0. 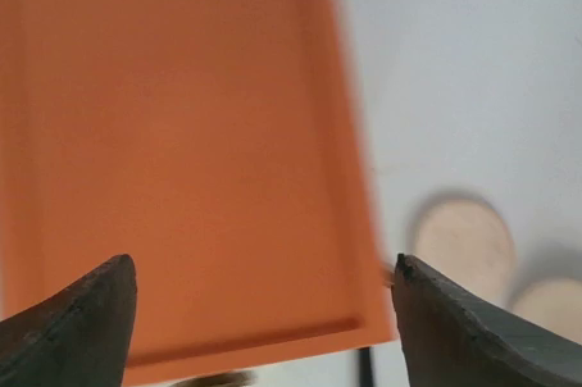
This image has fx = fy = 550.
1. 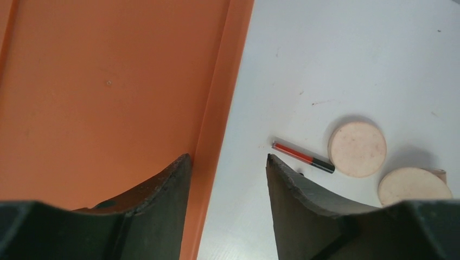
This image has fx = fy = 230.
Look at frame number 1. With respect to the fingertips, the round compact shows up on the right side of the frame.
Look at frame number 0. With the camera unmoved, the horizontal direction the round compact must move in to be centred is left.
